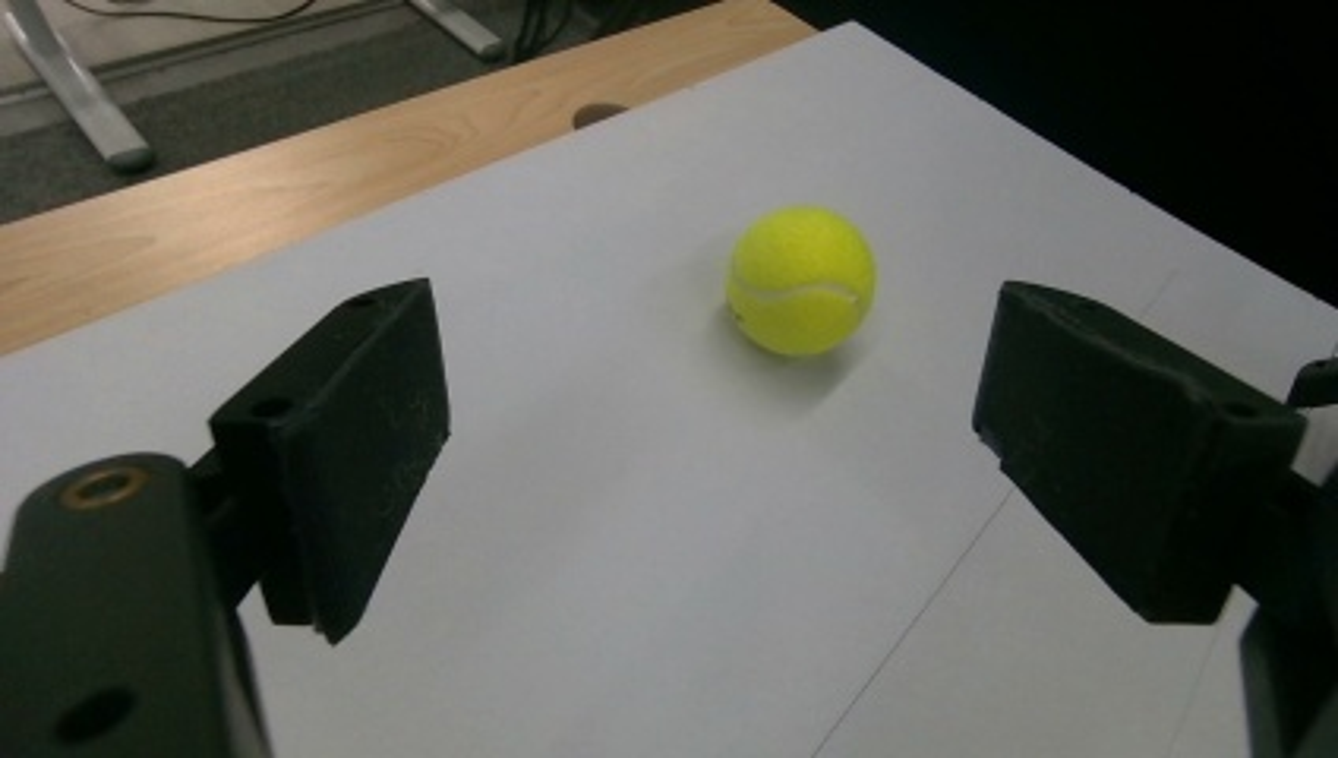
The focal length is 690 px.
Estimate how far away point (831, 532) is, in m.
0.272
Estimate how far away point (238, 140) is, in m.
1.364
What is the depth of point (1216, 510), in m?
0.070
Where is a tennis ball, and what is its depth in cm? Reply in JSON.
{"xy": [799, 282], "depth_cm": 27.8}
